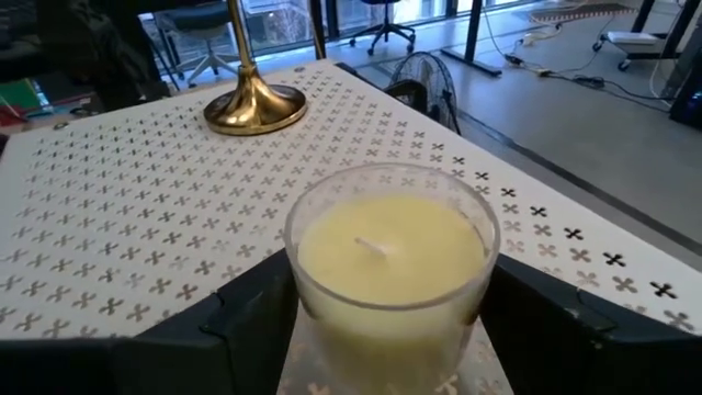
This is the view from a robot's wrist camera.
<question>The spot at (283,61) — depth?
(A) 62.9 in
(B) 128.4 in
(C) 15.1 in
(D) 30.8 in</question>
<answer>(B) 128.4 in</answer>
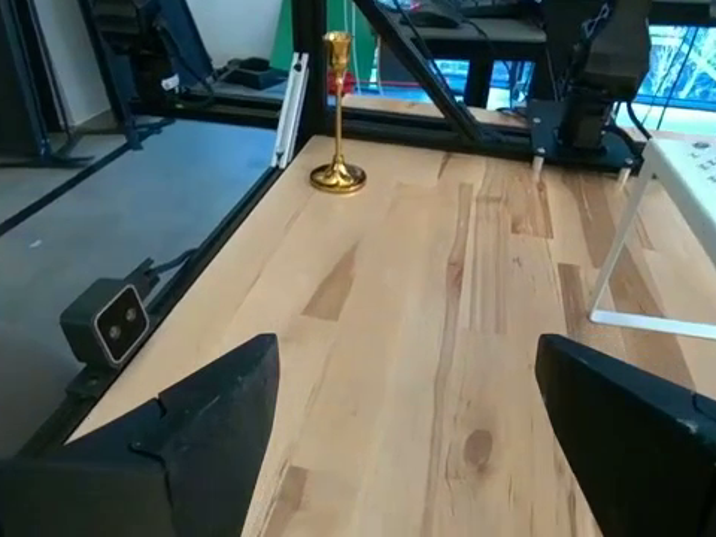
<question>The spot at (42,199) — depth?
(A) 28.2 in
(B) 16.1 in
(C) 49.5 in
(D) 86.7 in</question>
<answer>(D) 86.7 in</answer>
